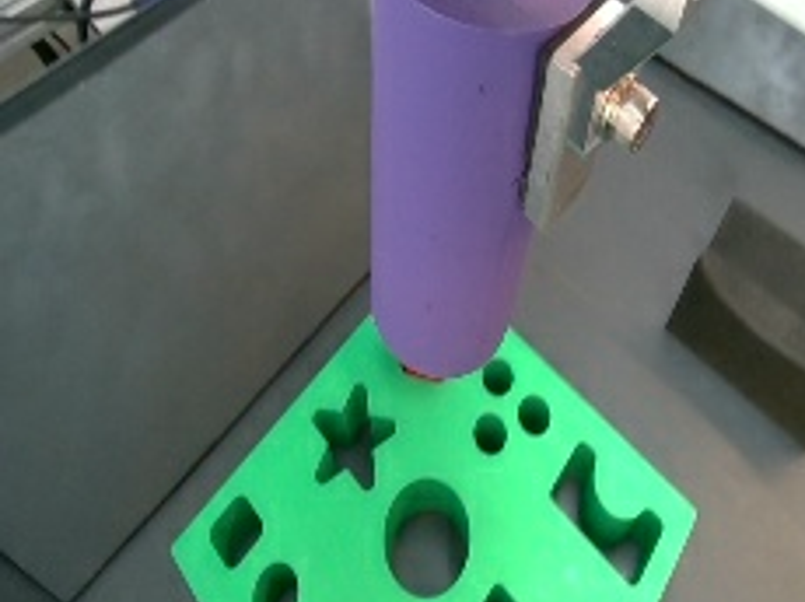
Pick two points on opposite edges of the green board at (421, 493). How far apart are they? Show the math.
Actual span ≈ 28.9 cm
Opposite edges: (218, 493), (677, 493)
Span in the image = 677 - 218 = 459 px
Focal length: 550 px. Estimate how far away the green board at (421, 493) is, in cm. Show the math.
Depth = focal length · actual span / span in the image = 550 · 28.9 / 459 = 34.6 cm
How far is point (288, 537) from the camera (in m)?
0.332
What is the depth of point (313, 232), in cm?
44.8
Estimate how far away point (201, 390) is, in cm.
39.9
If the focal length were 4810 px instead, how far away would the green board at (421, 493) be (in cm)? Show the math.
Depth = focal length · actual span / span in the image = 4810 · 28.9 / 459 = 302.9 cm
